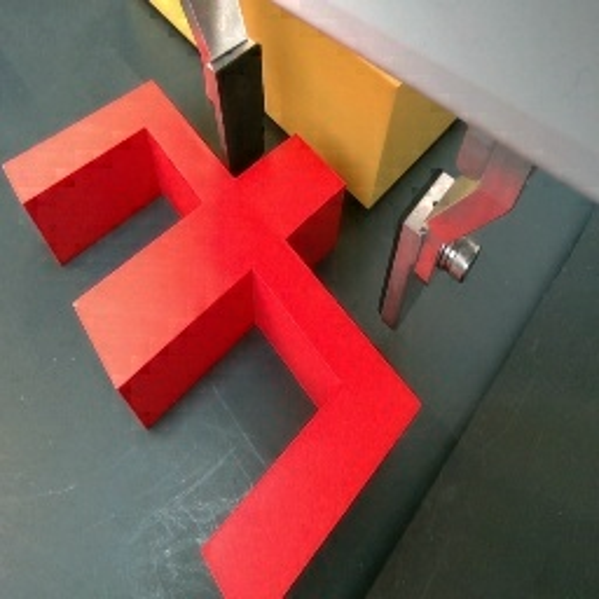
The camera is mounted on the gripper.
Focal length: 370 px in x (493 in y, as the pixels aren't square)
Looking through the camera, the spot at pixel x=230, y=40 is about 0.144 m away.
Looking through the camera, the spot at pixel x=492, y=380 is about 0.146 m away.
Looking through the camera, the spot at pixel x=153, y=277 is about 0.124 m away.
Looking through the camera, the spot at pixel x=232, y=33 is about 0.144 m away.
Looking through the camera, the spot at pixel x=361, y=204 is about 0.181 m away.
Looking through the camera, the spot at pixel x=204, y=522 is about 0.121 m away.
